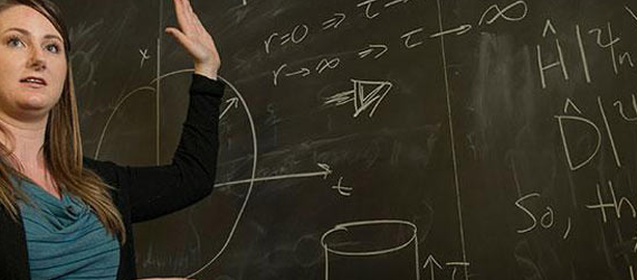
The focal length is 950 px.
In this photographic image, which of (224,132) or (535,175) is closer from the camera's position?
(535,175)

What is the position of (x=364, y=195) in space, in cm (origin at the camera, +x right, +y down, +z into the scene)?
(11, 13, 220)

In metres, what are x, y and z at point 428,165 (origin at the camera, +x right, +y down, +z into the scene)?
(0.25, 0.06, 2.14)

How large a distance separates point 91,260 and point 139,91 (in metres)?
1.16

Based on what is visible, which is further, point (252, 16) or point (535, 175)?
point (252, 16)

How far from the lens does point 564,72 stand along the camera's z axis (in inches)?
80.3

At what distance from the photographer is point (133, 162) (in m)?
2.60

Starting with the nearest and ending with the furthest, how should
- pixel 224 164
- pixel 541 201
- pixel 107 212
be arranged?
pixel 107 212 < pixel 541 201 < pixel 224 164

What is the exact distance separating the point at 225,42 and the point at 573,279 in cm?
110

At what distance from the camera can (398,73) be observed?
7.33 feet

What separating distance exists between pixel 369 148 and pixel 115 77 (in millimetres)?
871

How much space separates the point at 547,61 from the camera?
2067 millimetres

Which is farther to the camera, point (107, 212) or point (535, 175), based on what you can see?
point (535, 175)

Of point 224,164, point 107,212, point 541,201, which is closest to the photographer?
point 107,212

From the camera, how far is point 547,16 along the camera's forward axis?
2.09m

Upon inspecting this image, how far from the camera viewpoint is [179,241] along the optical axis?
8.11ft

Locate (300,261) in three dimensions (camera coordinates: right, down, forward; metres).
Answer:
(-0.04, 0.29, 2.25)

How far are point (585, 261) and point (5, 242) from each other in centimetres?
114

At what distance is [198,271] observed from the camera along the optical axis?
2.42 metres

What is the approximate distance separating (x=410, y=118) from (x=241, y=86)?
0.50 m

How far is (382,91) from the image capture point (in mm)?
2243

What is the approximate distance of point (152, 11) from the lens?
106 inches

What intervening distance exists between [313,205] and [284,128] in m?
0.22
